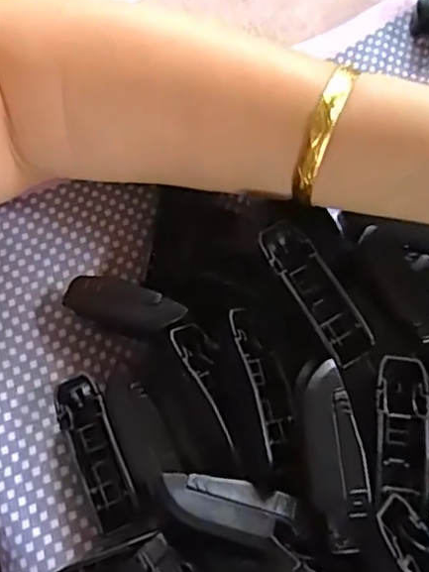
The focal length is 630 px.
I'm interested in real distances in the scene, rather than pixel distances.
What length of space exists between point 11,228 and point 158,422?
10.8 cm

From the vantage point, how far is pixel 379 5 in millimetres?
318

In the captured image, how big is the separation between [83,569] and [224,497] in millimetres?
53

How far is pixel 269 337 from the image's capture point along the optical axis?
23.3 cm

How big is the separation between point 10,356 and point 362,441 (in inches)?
5.64

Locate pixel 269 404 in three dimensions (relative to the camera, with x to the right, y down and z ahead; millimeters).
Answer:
(20, 40, 228)

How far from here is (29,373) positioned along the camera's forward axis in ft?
0.869

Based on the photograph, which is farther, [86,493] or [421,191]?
[86,493]

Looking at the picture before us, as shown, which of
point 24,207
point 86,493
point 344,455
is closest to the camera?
point 344,455

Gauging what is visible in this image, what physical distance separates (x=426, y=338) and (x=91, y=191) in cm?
15.8

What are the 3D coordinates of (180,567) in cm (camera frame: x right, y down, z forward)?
(-1.0, 8.7, 21.5)

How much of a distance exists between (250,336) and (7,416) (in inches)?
4.04

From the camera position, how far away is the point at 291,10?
1.036 ft

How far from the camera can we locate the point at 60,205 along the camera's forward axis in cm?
28.7

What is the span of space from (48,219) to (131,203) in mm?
37

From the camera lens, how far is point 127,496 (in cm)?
23.5

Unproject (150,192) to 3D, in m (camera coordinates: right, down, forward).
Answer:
(-0.029, -0.043, 0.287)

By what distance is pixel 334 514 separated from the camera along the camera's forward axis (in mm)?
201

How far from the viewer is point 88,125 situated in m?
0.246

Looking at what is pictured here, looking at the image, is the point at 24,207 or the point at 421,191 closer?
the point at 421,191

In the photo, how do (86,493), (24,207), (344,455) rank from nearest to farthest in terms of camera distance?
(344,455), (86,493), (24,207)

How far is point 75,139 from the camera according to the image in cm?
25.4
